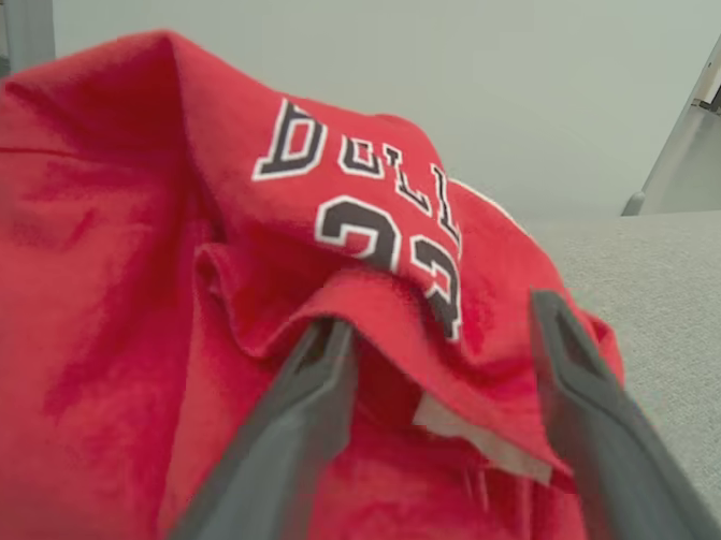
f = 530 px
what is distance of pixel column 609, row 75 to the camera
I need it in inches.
Looks like 30.5 in.
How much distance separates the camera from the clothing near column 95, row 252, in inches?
Looks like 4.9 in.
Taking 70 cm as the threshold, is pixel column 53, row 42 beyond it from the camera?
no
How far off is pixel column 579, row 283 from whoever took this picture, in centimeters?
I'd estimate 38.1 cm.
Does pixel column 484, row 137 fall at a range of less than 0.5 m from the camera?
no
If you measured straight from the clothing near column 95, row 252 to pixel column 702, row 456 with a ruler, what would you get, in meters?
Just about 0.282 m.
